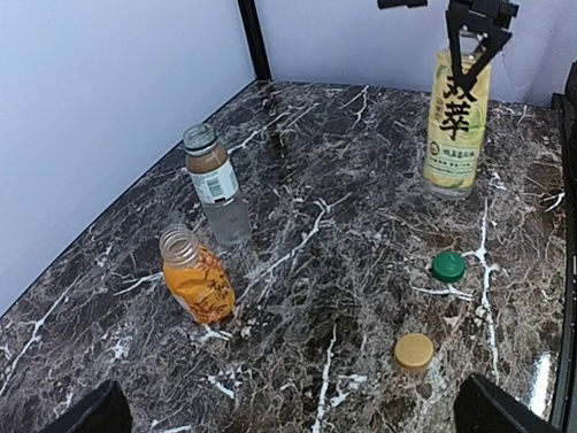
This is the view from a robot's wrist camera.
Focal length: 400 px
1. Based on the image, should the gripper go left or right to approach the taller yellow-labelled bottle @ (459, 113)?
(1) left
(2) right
2
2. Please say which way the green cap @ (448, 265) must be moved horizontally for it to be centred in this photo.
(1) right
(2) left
2
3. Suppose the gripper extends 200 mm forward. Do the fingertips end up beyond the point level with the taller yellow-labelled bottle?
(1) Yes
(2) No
2
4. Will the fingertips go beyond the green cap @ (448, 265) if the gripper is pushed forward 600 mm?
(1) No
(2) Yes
2
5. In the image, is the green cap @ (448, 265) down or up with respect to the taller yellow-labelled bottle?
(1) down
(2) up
1
